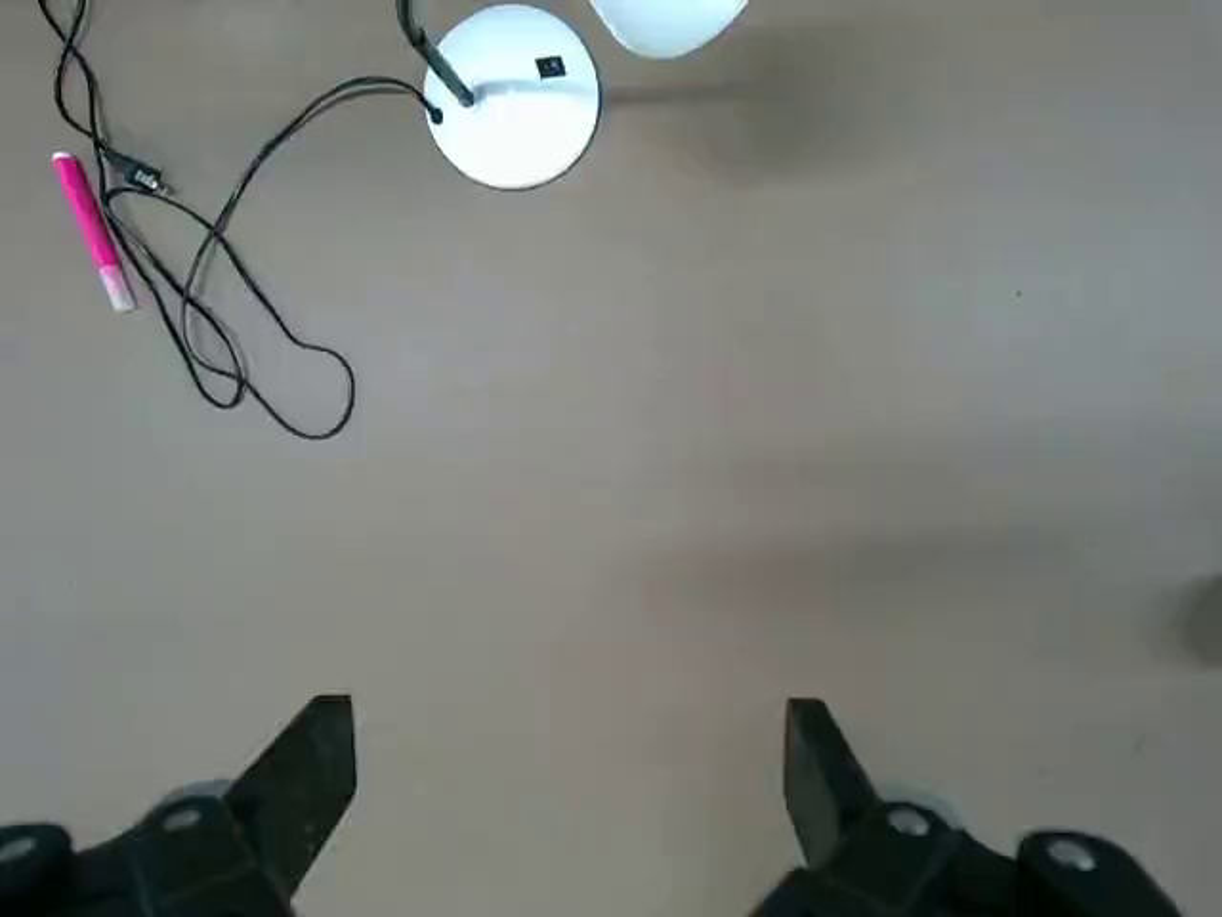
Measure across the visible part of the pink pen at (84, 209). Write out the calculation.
Physical span ≈ 13.4 cm
Opposite edges: (62, 152), (125, 310)
Span in the image = √((125 − 62)² + (310 − 152)²) = 170 px
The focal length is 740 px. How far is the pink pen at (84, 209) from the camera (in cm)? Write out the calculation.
Depth = focal length × physical span / span in the image = 740 × 13.4 / 170 = 58.3 cm
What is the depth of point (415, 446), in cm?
62.5
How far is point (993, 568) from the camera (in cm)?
61.9
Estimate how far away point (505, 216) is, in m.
0.60
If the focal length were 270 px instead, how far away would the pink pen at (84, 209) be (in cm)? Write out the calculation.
Depth = focal length × physical span / span in the image = 270 × 13.4 / 170 = 21.3 cm
